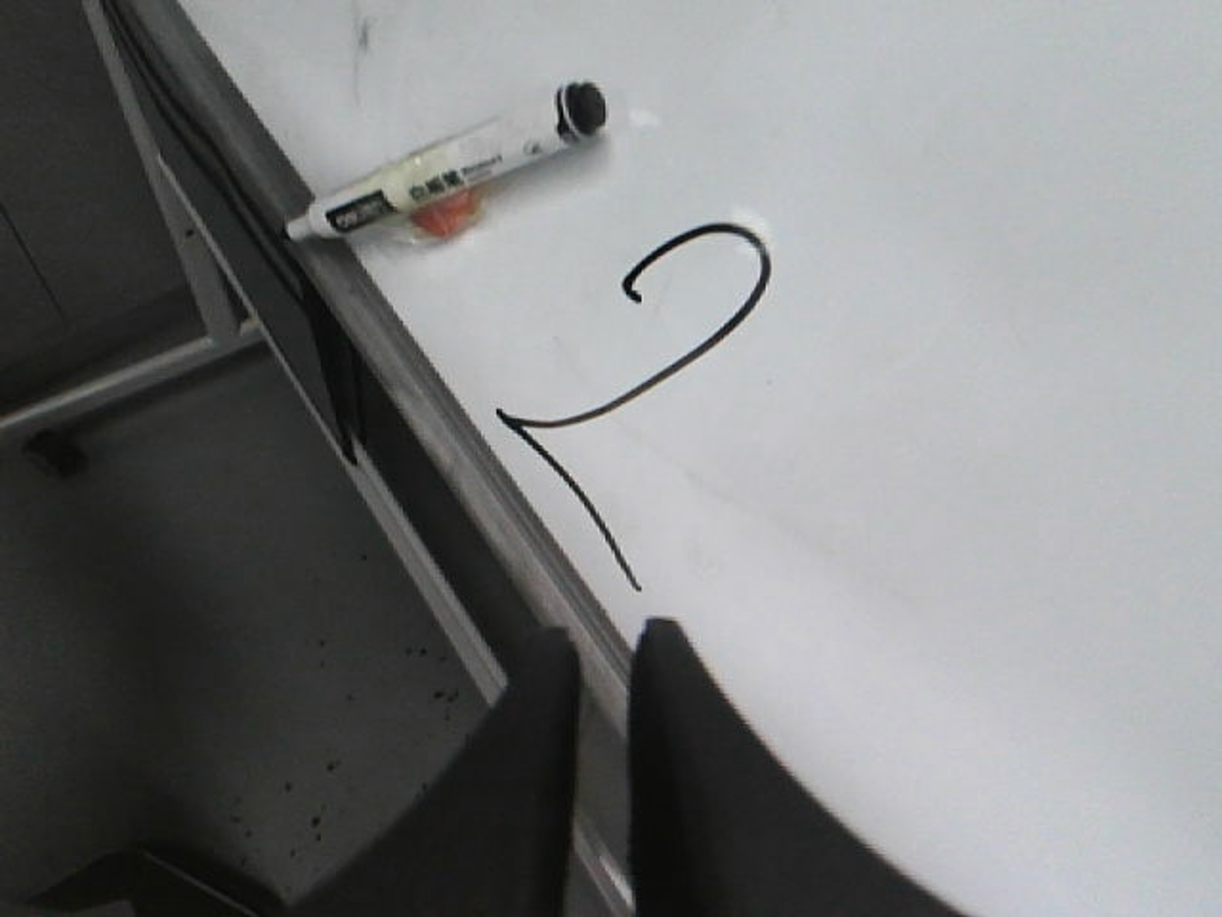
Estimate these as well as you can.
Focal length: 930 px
1. How far away from the viewer does the marker located at x=510, y=142 sit?
about 0.277 m
2. Please work out how wide the marker located at x=510, y=142 is.
about 0.015 m
